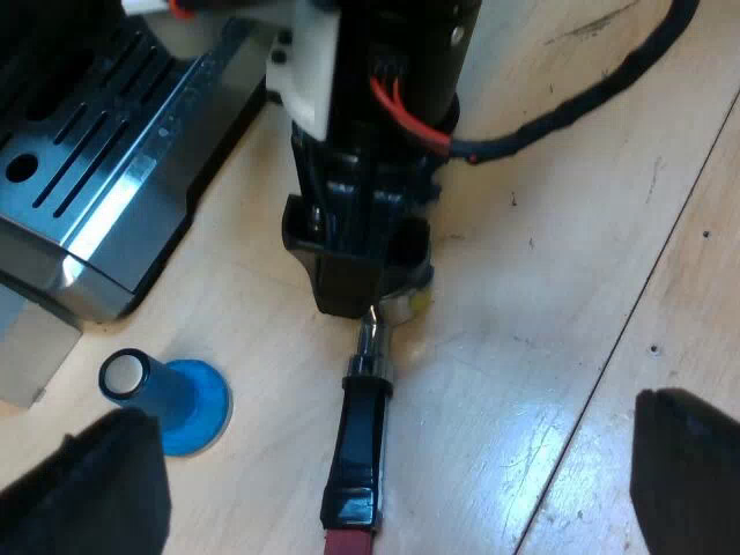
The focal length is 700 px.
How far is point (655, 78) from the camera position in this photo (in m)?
0.41

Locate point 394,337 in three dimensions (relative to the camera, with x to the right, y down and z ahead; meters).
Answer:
(0.008, 0.022, 0.373)

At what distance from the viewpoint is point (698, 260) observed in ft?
1.19

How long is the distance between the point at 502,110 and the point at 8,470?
342 mm

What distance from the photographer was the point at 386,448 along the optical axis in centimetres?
35.0

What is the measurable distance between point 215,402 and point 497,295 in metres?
0.16

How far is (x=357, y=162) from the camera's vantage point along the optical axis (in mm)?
245

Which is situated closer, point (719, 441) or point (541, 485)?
point (719, 441)

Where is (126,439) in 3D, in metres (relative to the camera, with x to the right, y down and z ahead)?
(-0.037, 0.021, 0.103)

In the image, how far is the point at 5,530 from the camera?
0.08m

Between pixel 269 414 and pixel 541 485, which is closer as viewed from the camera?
pixel 541 485

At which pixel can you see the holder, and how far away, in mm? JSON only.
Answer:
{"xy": [356, 434], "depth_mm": 330}

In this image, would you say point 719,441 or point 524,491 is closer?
point 719,441

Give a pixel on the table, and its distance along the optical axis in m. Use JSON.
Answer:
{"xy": [555, 231], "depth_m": 0.382}

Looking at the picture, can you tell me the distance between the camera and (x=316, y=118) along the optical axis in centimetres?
24.1

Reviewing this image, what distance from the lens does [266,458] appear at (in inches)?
14.07

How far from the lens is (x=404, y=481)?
0.34 meters

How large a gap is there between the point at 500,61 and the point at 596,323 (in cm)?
17.8

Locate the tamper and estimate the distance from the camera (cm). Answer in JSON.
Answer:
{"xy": [168, 399], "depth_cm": 32.9}

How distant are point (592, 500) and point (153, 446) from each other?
0.26m
